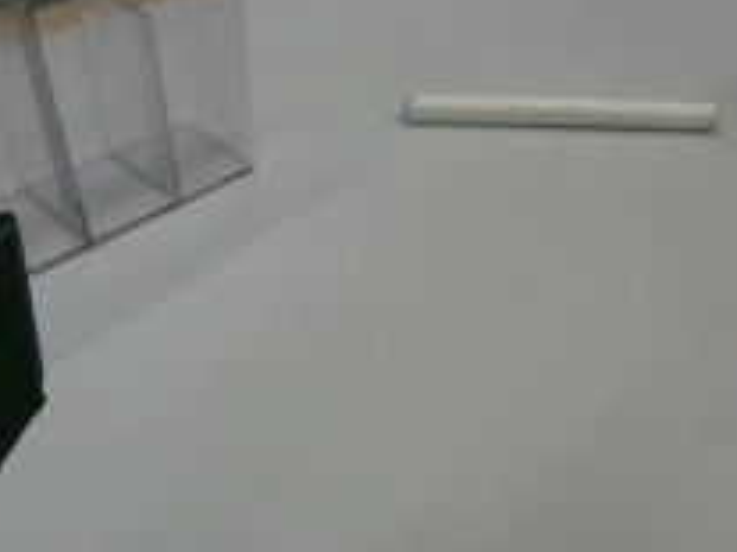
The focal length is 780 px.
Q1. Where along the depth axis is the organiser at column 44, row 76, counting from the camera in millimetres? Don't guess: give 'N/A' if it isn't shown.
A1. 253 mm

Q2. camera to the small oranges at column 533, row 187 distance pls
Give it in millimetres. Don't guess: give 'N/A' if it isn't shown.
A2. N/A

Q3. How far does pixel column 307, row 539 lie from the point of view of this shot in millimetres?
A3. 200 mm

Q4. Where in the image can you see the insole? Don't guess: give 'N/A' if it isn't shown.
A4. N/A

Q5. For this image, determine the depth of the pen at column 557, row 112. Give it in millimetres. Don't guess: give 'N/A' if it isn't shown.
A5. 368 mm

